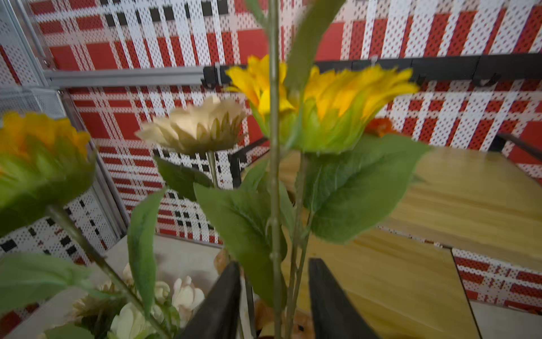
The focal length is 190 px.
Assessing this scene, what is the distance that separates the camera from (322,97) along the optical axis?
82mm

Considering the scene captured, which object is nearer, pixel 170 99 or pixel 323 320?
pixel 323 320

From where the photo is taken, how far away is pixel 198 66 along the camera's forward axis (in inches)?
14.28

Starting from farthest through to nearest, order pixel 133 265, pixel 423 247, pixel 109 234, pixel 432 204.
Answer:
pixel 109 234 > pixel 423 247 > pixel 432 204 > pixel 133 265

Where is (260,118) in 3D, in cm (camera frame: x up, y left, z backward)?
(2.1, 0.5, -8.9)

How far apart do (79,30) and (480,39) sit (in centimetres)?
73.7

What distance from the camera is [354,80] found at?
85 millimetres

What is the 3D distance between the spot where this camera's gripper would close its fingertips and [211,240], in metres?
0.599

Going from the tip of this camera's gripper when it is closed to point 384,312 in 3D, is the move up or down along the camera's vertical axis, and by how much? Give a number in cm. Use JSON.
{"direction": "down", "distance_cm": 12.9}

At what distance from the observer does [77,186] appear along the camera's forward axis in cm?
12.7

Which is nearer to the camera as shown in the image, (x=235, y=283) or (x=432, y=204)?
(x=235, y=283)

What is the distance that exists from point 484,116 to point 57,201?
536 mm

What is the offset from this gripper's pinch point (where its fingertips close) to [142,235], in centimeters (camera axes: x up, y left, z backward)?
(0.4, 9.6, -4.3)

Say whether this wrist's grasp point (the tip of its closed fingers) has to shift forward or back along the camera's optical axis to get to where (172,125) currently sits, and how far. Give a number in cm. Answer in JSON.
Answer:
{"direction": "forward", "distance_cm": 5.8}

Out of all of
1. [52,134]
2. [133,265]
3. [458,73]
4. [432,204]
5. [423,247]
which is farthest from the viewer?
[423,247]

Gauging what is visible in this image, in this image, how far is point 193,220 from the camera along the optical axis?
0.616 metres

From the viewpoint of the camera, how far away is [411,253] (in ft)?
1.068

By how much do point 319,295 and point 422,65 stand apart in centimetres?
33.3

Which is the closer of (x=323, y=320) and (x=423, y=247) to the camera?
(x=323, y=320)

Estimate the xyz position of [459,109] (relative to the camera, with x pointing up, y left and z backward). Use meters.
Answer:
(0.089, -0.314, -0.318)

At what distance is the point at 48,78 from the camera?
451 millimetres

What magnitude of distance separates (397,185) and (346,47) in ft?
0.965

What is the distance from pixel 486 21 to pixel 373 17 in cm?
14.9

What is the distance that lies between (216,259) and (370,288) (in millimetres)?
321

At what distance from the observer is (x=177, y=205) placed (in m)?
0.602

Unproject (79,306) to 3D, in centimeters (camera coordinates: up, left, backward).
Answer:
(-26.4, 39.3, -38.4)

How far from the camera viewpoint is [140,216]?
0.486 feet
